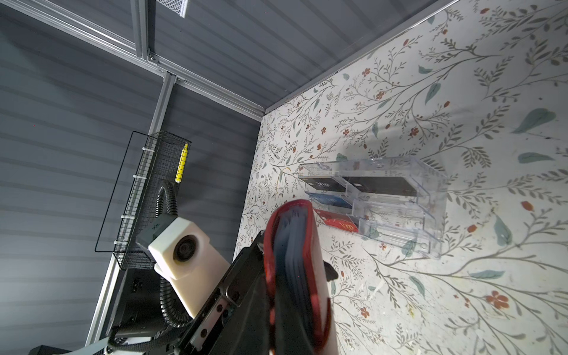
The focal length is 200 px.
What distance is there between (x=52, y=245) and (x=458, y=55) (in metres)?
1.000

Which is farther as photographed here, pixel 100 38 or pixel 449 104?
pixel 100 38

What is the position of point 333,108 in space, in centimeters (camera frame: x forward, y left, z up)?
(49.2, -14.8, 14.9)

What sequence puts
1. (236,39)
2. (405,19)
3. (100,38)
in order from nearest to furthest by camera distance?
(405,19) < (236,39) < (100,38)

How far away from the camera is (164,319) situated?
0.195m

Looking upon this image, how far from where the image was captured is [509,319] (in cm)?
19.9

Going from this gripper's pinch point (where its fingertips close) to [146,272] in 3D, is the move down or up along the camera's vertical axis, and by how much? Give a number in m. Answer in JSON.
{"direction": "down", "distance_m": 0.051}

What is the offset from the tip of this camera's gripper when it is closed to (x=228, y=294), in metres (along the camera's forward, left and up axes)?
(0.079, 0.038, -0.049)

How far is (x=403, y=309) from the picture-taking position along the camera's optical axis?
0.893 ft

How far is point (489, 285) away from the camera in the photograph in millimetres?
214

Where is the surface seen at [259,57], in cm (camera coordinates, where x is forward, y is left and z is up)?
(59.4, 4.4, 32.3)

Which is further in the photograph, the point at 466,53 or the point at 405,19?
the point at 405,19

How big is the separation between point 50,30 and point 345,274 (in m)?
0.975

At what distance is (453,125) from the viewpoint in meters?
0.274

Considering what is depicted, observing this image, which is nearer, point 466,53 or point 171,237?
point 171,237

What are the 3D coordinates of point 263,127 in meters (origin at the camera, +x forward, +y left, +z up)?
(0.830, 0.043, 0.178)

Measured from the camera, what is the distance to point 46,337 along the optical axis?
549mm

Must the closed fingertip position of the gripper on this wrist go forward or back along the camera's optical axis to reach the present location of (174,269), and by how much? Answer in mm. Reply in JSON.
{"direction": "forward", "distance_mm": 50}

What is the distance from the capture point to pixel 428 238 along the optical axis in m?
0.267

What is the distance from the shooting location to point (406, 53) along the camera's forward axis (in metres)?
0.359

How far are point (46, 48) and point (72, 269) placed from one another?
601 mm

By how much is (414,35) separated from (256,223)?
1.969 ft

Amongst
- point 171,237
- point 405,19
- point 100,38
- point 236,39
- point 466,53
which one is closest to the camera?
point 171,237

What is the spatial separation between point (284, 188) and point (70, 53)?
738 millimetres

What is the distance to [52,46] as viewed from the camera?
0.572 m

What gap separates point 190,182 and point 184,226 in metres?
0.654

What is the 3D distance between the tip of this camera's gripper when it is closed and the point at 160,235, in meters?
0.097
